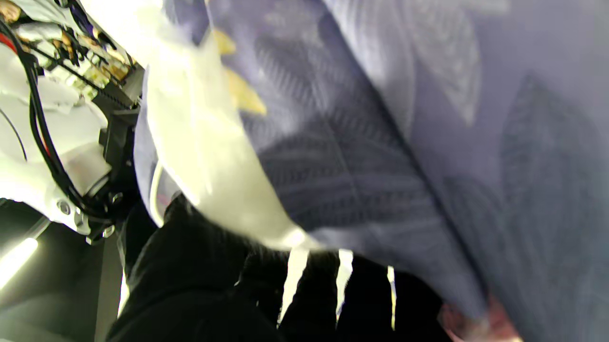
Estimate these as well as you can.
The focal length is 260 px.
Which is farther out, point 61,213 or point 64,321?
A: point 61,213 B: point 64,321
B
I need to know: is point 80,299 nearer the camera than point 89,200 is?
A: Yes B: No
B
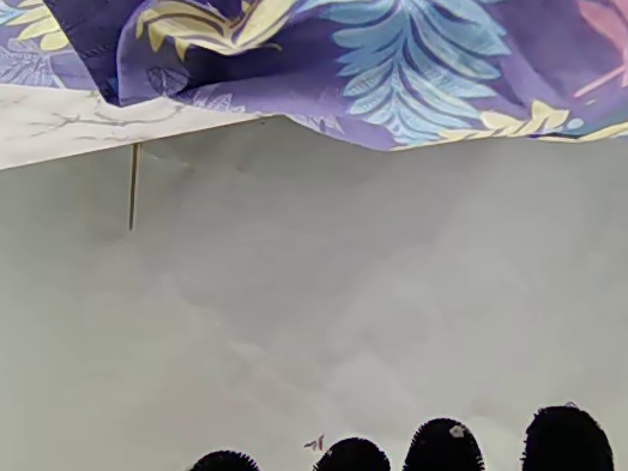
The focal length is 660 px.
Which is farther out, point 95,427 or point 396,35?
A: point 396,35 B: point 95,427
B
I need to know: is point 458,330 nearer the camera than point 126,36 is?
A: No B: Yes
A
